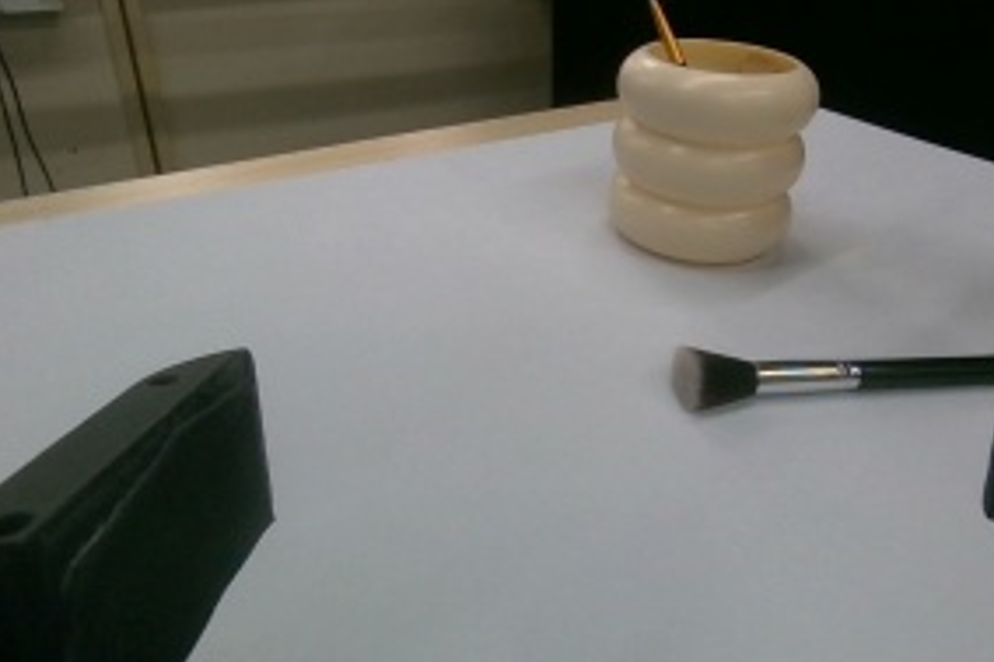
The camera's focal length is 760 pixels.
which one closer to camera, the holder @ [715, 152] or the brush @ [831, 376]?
the brush
